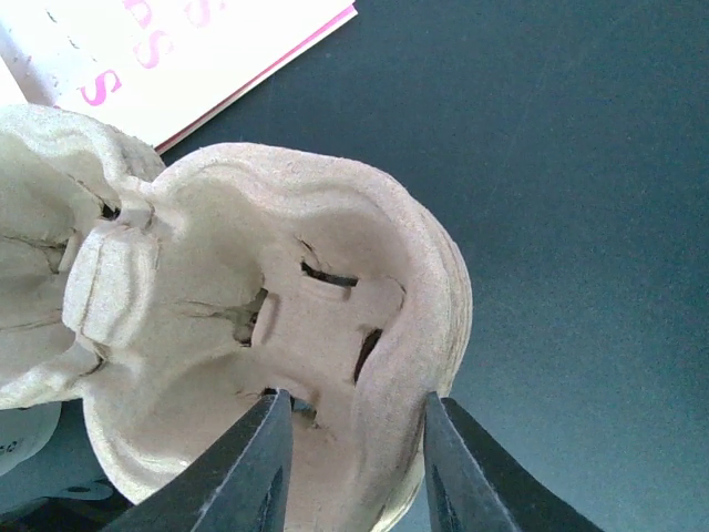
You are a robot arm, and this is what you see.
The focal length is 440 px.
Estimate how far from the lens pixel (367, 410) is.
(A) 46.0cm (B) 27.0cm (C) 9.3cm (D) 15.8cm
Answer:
(C)
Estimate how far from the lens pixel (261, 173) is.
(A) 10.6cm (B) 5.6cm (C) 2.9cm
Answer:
(A)
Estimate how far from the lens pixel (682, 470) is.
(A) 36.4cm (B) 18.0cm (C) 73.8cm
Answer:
(B)
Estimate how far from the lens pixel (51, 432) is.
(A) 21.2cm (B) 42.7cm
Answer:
(A)
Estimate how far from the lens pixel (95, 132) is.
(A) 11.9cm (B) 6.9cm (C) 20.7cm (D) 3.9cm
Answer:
(A)
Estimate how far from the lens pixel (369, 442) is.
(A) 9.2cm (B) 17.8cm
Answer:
(A)
